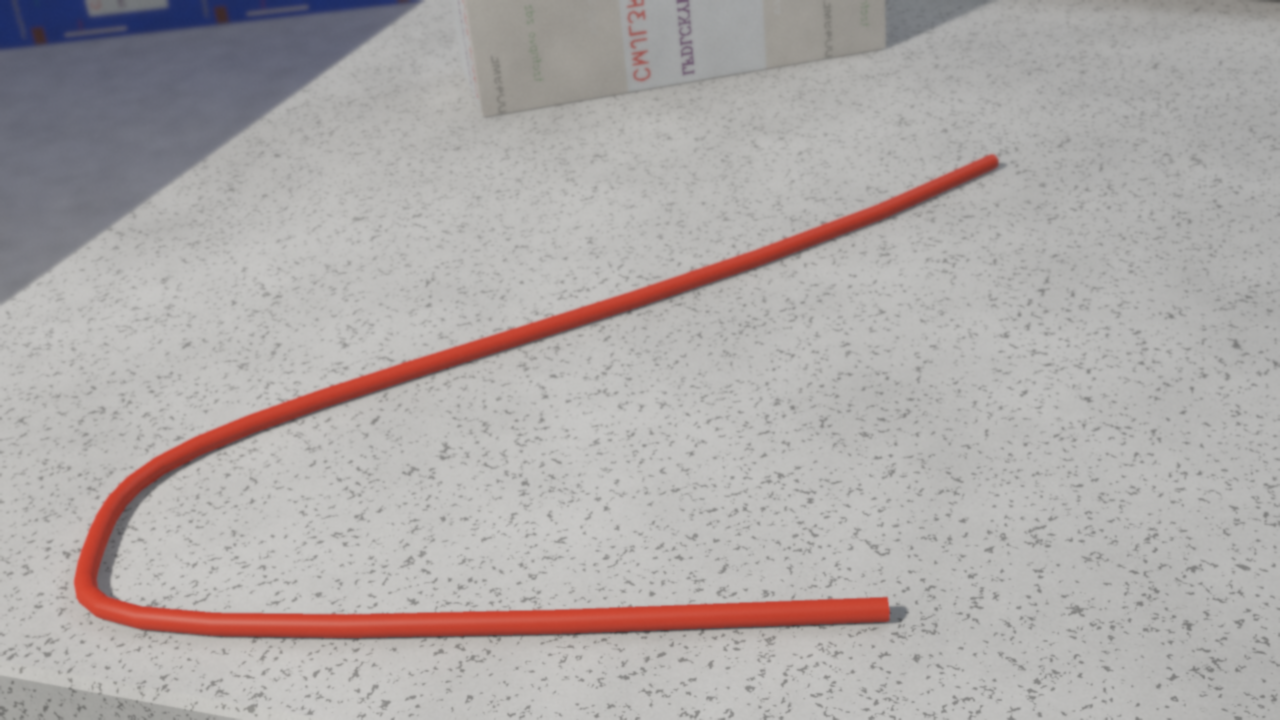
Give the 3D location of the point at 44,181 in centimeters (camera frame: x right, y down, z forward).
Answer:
(-92.9, -27.8, 248.3)

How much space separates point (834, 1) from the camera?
1.951 feet

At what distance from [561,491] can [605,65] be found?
25.8 cm

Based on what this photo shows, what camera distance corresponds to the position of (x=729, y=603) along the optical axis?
0.319 meters

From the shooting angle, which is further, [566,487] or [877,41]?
[877,41]

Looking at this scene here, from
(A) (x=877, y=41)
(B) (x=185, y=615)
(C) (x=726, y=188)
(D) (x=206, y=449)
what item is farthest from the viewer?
(A) (x=877, y=41)

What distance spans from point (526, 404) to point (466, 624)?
92 mm

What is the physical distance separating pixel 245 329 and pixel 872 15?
0.906 ft

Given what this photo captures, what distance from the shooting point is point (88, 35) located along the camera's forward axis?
3.120 meters

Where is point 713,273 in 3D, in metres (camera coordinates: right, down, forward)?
(0.021, -0.024, 0.450)

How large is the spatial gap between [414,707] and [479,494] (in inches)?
2.83

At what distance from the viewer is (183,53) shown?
299.4 cm

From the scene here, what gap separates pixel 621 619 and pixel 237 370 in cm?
16.3

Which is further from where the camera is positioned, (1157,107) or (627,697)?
(1157,107)

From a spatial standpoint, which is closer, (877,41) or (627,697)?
(627,697)

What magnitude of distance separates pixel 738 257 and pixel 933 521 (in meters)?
0.132

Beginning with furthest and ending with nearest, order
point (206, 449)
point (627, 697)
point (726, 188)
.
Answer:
point (726, 188) → point (206, 449) → point (627, 697)

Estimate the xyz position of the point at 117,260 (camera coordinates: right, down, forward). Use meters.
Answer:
(-0.166, -0.032, 0.505)

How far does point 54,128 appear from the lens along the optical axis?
2694 mm

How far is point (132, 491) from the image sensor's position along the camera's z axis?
379 mm

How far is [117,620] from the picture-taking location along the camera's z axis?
0.337 meters

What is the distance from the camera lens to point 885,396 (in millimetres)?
391

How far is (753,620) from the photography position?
31.7 centimetres
